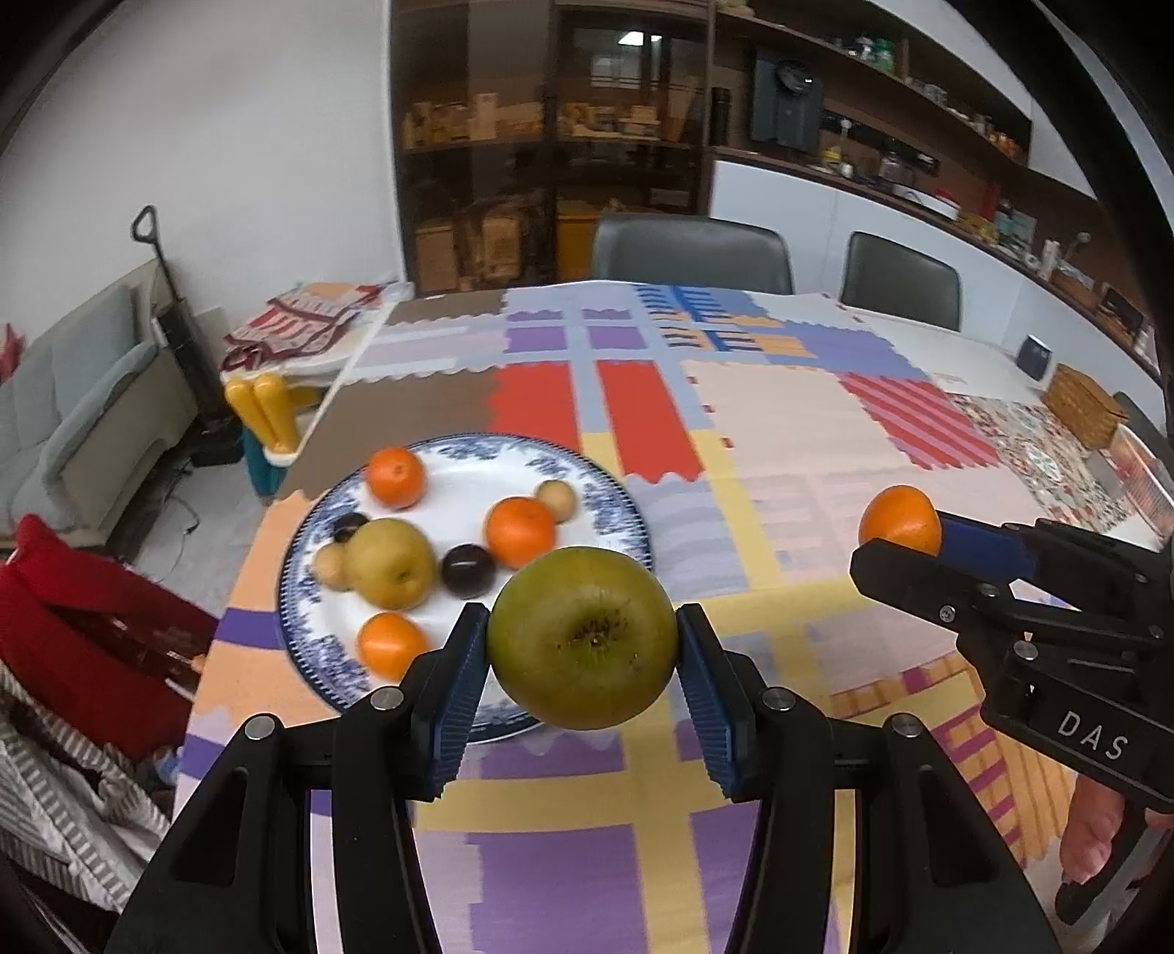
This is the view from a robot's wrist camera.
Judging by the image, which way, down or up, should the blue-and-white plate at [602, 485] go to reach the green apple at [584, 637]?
down
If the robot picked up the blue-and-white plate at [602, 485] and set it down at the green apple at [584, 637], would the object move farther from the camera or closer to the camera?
closer
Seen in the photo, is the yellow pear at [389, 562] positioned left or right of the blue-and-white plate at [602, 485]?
left
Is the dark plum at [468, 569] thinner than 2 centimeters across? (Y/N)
N
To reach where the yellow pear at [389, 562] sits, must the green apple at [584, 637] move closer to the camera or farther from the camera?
farther
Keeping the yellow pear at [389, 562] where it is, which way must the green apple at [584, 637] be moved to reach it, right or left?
left
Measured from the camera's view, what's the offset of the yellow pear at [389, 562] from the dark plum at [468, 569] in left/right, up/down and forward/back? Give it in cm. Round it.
4 to the left, 1 up, 2 back
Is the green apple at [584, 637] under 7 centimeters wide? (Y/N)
Y
